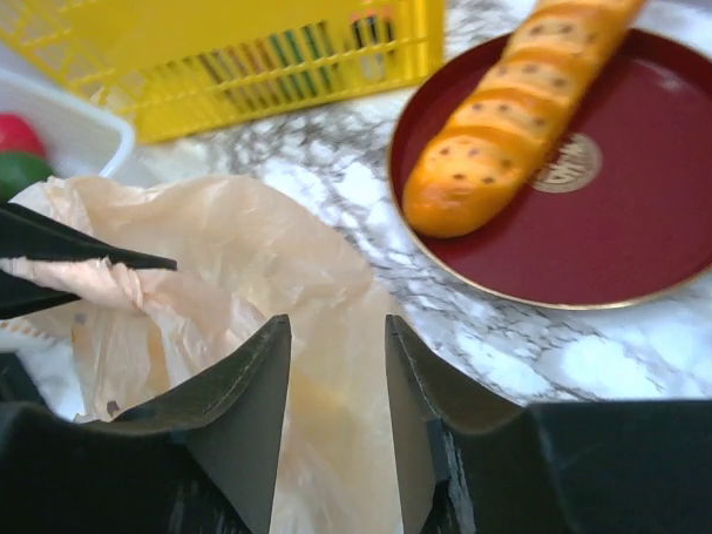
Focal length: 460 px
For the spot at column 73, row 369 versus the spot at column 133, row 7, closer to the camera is the spot at column 133, row 7.
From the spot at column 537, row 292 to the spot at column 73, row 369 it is 43.9 centimetres.
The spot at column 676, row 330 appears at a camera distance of 32.9 centimetres.
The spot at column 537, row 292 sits 36.1 centimetres from the camera.
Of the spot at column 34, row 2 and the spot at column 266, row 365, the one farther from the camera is the spot at column 34, row 2.
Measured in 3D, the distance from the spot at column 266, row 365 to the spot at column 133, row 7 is 40.6 centimetres.
